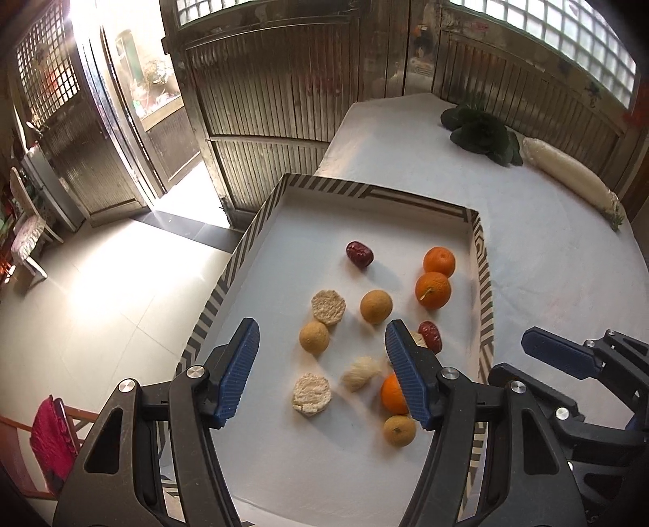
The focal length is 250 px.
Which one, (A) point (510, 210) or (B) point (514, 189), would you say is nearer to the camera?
(A) point (510, 210)

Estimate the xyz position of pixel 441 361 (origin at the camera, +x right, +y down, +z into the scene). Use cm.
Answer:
(10.0, 8.0, 18.0)

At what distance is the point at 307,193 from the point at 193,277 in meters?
1.124

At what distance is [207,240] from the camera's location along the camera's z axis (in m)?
1.322

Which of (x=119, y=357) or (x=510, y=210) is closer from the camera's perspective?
(x=510, y=210)

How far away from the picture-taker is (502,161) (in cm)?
34.2

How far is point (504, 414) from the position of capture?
54 millimetres

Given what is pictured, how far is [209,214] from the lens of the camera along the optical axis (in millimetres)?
1443

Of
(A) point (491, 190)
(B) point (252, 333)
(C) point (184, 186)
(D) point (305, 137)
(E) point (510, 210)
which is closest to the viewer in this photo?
(B) point (252, 333)

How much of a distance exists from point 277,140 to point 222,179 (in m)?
0.416

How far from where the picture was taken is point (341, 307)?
192 mm

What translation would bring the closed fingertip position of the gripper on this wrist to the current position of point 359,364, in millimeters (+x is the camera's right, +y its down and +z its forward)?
(27, 35, 33)

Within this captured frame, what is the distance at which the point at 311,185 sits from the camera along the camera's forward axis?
0.272m

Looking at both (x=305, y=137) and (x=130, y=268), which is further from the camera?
(x=130, y=268)

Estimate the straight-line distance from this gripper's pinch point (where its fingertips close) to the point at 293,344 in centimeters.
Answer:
7.5

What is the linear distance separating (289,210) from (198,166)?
6.364 ft

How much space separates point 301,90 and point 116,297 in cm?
145.2

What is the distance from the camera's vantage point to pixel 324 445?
0.149 m

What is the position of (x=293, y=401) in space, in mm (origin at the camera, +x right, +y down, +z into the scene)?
(-20, 97, 158)

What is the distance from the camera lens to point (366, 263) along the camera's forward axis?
227 mm

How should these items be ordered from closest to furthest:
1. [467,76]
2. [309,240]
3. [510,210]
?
1. [309,240]
2. [510,210]
3. [467,76]

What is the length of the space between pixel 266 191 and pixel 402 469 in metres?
1.086

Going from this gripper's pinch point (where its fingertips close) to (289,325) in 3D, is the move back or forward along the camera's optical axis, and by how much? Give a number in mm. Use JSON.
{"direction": "forward", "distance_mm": 75}

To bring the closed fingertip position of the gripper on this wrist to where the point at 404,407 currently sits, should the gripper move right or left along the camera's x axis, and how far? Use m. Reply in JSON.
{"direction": "right", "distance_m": 0.057}

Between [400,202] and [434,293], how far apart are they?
11.3 cm

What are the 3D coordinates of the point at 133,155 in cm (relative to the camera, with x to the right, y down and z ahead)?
(-125.6, -72.9, 120.1)

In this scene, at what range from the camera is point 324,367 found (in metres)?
0.185
